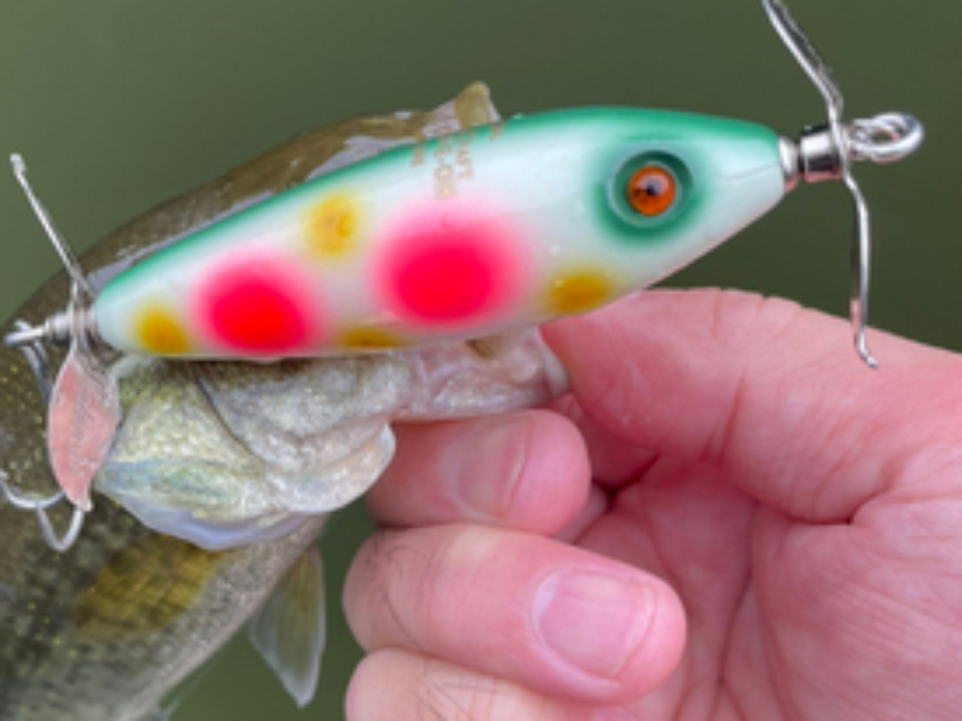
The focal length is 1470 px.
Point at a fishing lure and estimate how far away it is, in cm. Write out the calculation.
Position in the image: (442, 243)
Edges: (8, 341), (911, 117)
Size in the image = √((911 − 8)² + (341 − 117)²) = 930 px
Physical size ≈ 11.0 cm
Distance from the camera = focal length × physical size / size in the image = 1470 × 11.0 / 930 = 17.4 cm
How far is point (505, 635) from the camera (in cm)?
24.1
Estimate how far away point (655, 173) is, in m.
0.166
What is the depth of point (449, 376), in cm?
21.7
